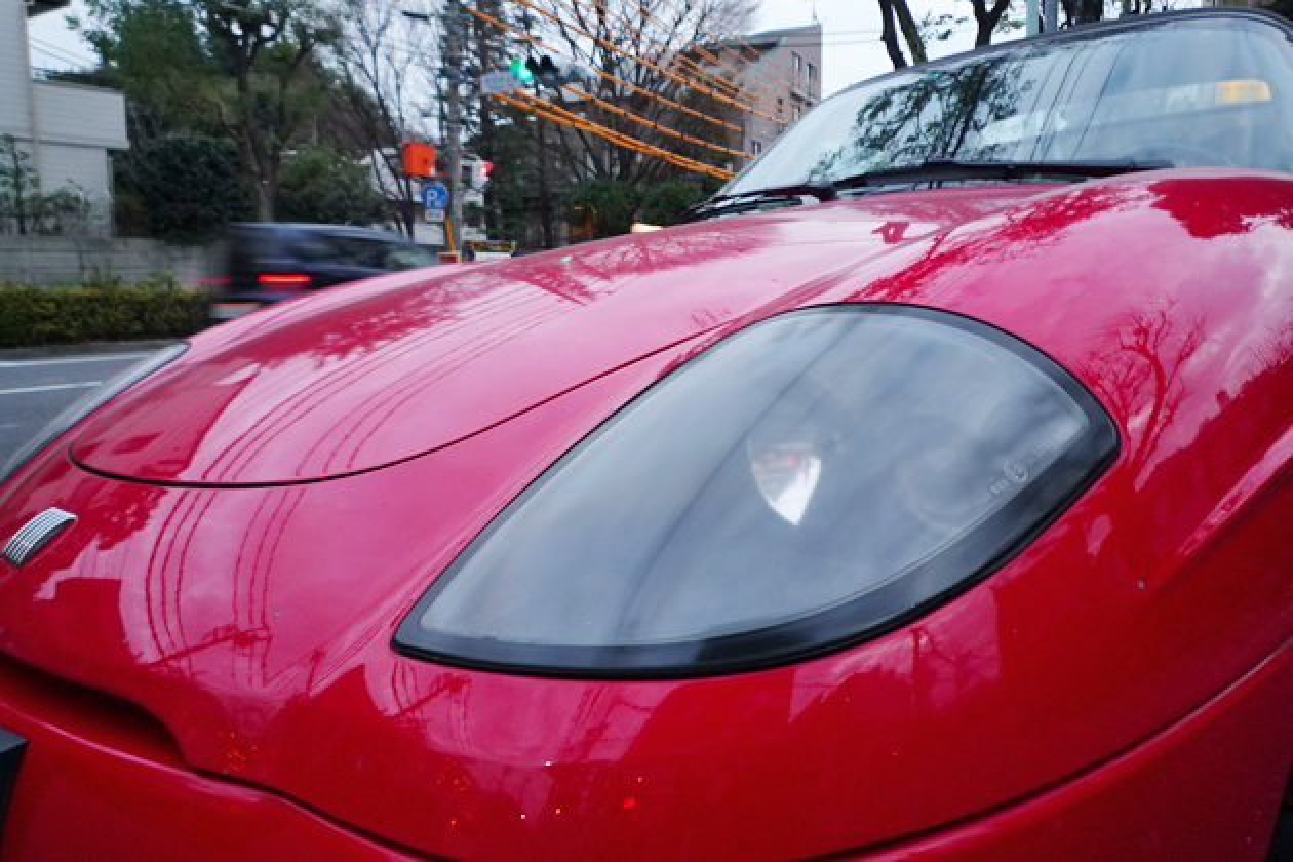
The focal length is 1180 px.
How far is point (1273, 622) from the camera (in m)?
0.814
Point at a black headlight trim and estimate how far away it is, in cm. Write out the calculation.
Location: (817, 624)
Edge pixels: (399, 649), (1113, 452)
Span in the image = sqrt((1113 - 399)^2 + (649 - 452)^2) = 741 px
True span: about 47.0 cm
Depth = focal length * true span / span in the image = 1180 * 47.0 / 741 = 74.8 cm
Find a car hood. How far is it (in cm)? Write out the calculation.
Location: (475, 343)
Edge pixels: (81, 458), (1016, 196)
Span in the image = sqrt((1016 - 81)^2 + (458 - 196)^2) = 971 px
True span: about 90.7 cm
Depth = focal length * true span / span in the image = 1180 * 90.7 / 971 = 110.2 cm
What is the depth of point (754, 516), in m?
0.801
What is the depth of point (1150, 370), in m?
0.823
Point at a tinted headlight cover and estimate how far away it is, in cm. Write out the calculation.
Location: (776, 503)
Edge pixels: (401, 639), (1084, 393)
Span in the image = sqrt((1084 - 401)^2 + (639 - 393)^2) = 726 px
True span: about 49.4 cm
Depth = focal length * true span / span in the image = 1180 * 49.4 / 726 = 80.3 cm
